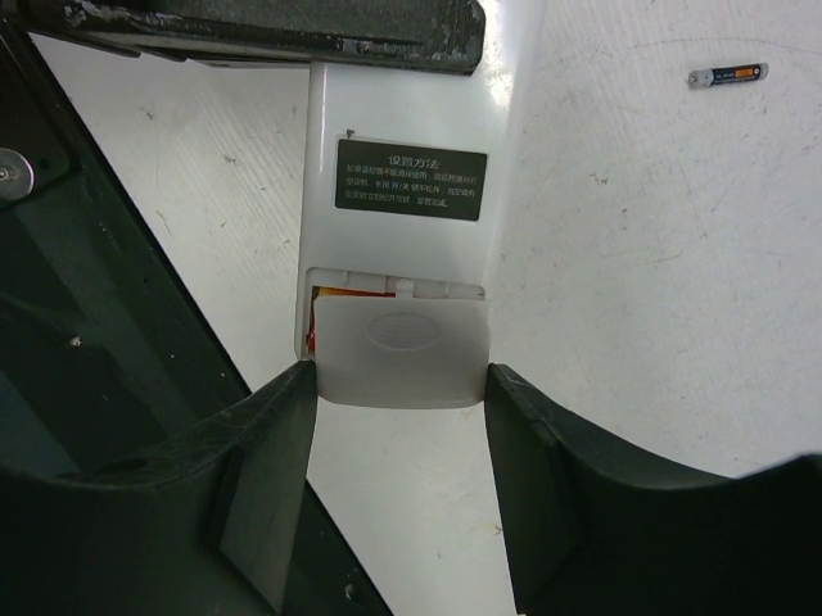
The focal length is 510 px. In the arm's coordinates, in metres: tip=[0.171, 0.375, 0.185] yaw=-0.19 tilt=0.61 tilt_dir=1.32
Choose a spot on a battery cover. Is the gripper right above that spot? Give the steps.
Battery cover: pixel (405, 350)
Spot straight below the gripper: (398, 369)
Offset right in the picture ≈ 0.001 m
Offset up in the picture ≈ 0.008 m
Picture right, in the arm's axes = (cos(yaw), sin(yaw)) = (cos(-0.19), sin(-0.19)) = (0.982, -0.189)
Picture up, in the arm's axes = (-sin(yaw), cos(yaw)) = (0.189, 0.982)
Move = offset right × picture right + offset up × picture up = 0.001 × (0.982, -0.189) + 0.008 × (0.189, 0.982) = (0.002, 0.008) m
New position = tip + move = (0.171, 0.375) + (0.002, 0.008) = (0.173, 0.383) m
Distance to move = √(0.002² + 0.008²) = 0.008 m
Lined up (within 0.02 m)? 0.008 < 0.02, so yes
